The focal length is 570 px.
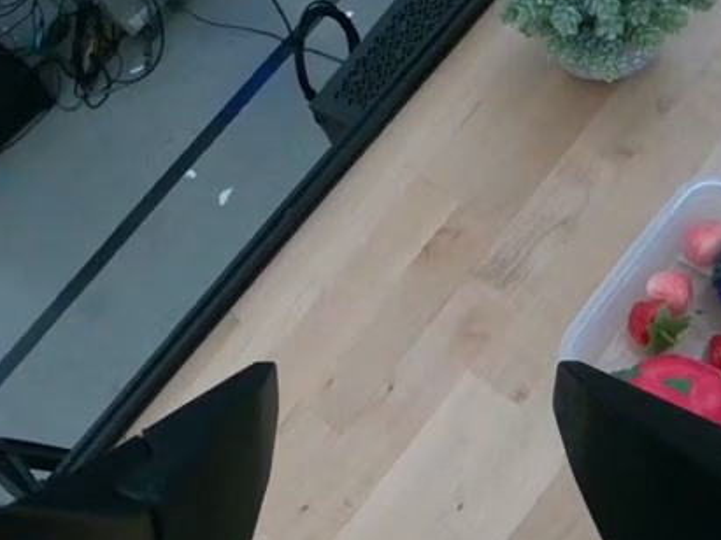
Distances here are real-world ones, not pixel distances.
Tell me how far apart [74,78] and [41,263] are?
0.796 meters

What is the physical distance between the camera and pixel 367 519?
1.330 feet

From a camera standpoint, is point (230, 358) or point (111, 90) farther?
point (111, 90)

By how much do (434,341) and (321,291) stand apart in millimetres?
110

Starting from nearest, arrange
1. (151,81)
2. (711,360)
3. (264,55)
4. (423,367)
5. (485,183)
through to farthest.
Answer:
1. (711,360)
2. (423,367)
3. (485,183)
4. (264,55)
5. (151,81)

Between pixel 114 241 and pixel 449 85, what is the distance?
5.046 ft

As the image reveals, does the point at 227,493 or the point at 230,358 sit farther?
the point at 230,358

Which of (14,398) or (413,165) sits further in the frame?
(14,398)

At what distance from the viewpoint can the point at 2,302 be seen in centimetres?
187.0

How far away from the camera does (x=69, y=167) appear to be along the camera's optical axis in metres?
2.037

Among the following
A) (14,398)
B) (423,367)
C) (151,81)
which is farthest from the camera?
(151,81)

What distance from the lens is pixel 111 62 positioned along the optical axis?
86.34 inches

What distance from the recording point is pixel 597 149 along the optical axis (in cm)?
46.6

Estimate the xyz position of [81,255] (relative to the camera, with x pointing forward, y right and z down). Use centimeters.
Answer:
(183.9, -89.7, -4.7)

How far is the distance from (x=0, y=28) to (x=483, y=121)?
2.438 m

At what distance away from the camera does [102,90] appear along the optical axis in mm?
2147

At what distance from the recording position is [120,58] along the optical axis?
2.184 metres

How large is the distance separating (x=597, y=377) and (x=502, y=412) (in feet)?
1.075

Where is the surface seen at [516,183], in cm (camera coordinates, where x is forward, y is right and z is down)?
(47.7, 13.1, -7.2)

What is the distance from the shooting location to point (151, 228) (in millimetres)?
1779

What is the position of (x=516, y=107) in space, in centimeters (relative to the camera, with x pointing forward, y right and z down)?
(50.7, 13.9, -14.4)

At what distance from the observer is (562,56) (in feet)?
1.450

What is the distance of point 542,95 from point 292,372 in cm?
32.5
